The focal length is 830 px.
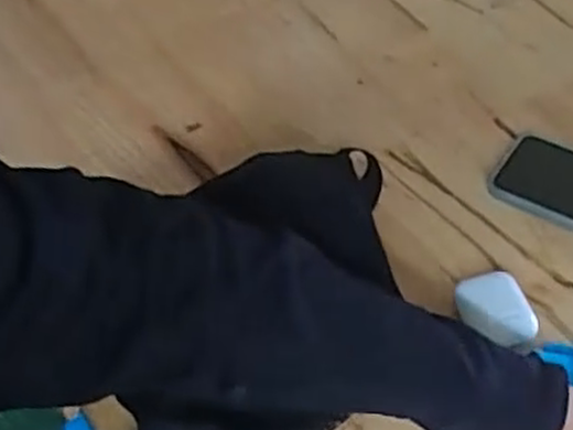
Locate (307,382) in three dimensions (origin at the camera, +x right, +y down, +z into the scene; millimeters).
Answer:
(11, 85, 424)

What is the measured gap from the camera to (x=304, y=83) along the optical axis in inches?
27.52

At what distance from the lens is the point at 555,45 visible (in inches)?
28.07

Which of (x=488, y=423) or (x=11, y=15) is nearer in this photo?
(x=488, y=423)

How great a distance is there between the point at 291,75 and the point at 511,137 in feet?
0.63

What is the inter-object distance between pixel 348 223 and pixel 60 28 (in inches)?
14.09

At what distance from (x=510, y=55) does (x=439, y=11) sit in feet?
0.30

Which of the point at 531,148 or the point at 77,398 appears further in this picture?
the point at 531,148

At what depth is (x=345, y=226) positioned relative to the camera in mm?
526

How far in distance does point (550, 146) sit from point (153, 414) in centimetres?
36.1

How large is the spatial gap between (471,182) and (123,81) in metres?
0.29

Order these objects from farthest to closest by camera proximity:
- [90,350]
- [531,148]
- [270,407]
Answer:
[531,148] → [270,407] → [90,350]

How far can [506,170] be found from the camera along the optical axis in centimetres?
60.9

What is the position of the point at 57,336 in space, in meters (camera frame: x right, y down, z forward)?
(-0.104, 0.056, 0.387)

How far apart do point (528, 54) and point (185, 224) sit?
1.355ft

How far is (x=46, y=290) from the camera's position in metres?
0.36

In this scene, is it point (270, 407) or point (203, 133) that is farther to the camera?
point (203, 133)

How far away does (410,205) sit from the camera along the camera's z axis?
23.65 inches

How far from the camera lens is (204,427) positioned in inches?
17.56

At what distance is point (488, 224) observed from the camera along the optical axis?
23.12 inches

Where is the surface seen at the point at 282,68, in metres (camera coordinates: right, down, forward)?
(-0.003, -0.124, 0.714)

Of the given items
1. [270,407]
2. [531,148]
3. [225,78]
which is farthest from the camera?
[225,78]

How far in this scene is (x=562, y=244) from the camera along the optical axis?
1.862ft
